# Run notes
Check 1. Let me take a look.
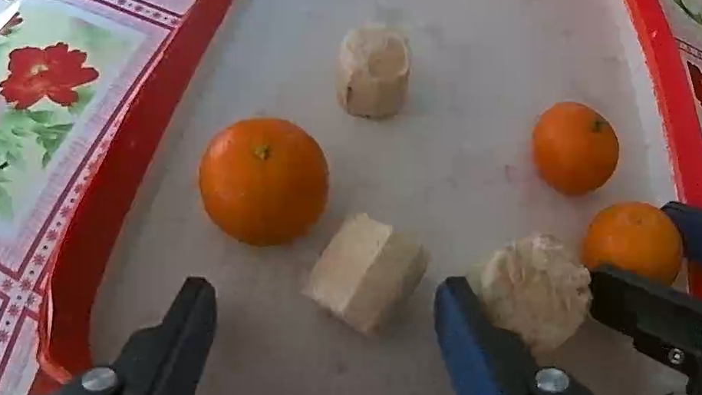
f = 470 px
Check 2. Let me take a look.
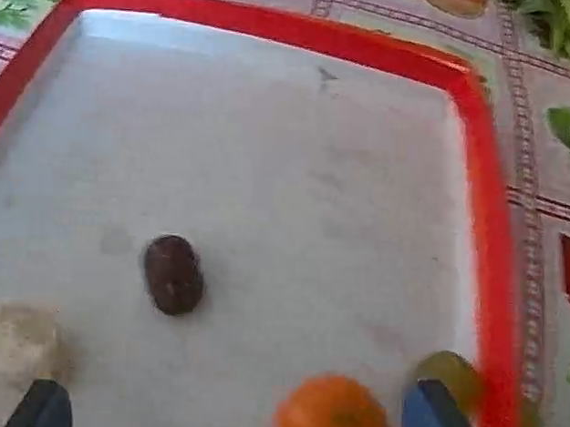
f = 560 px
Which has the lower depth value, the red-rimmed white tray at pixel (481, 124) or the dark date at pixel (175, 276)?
The dark date
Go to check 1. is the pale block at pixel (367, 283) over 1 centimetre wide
Yes
